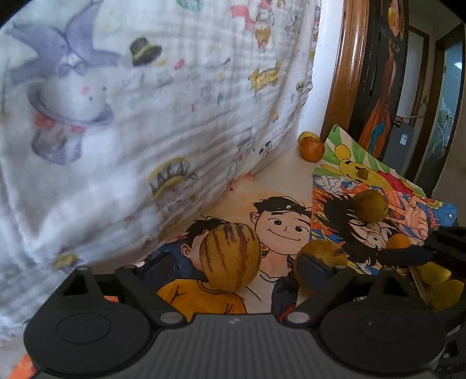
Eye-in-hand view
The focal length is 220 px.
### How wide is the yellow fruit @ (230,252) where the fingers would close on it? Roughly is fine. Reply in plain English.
About 2 inches, judging by the image.

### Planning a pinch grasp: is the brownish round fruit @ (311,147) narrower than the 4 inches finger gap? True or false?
True.

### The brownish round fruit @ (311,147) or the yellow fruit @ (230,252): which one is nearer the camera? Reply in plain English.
The yellow fruit is closer to the camera.

